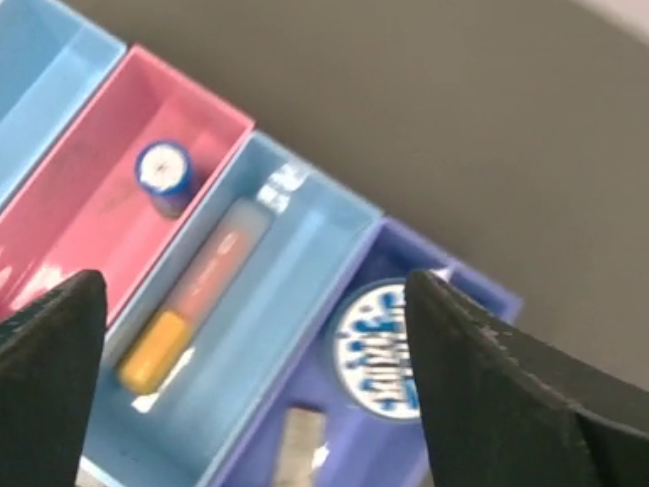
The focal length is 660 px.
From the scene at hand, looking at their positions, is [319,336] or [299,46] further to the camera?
[299,46]

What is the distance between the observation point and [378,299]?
12.01 inches

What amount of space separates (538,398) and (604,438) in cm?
1.7

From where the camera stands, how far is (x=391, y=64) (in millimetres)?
400

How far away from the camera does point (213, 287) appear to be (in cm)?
36.5

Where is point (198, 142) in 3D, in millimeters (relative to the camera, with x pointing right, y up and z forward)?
(-74, 59, 378)

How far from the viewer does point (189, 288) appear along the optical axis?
1.188 feet

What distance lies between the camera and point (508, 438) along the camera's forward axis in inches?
3.60

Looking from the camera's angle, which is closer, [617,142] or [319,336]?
[319,336]

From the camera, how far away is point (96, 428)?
330 millimetres

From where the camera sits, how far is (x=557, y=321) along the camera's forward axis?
1.254 feet

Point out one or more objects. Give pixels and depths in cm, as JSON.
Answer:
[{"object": "blue-white bottle", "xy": [162, 169], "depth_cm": 31.4}, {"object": "pale block", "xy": [295, 460], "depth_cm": 35.4}, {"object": "orange-pink marker", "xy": [191, 300], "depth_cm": 36.2}]

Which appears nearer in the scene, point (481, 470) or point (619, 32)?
point (481, 470)

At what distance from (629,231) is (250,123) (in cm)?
23.0

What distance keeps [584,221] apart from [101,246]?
27.7cm

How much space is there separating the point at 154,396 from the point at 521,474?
0.991ft

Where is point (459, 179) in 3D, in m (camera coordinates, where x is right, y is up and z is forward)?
(0.078, 0.038, 0.391)

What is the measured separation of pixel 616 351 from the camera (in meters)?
0.382
